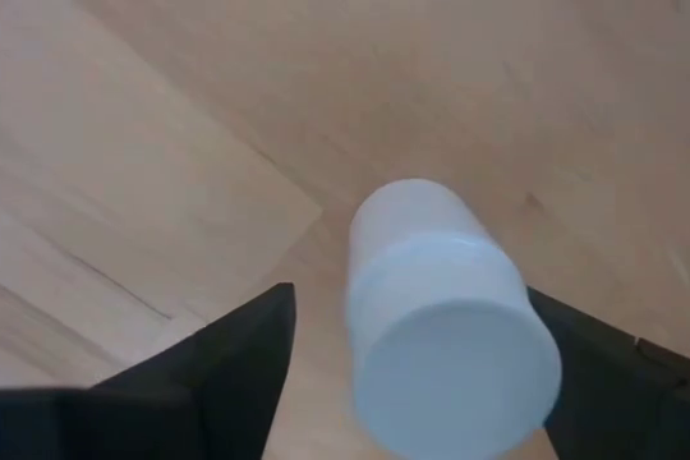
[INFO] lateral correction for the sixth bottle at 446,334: right by 0.3 cm
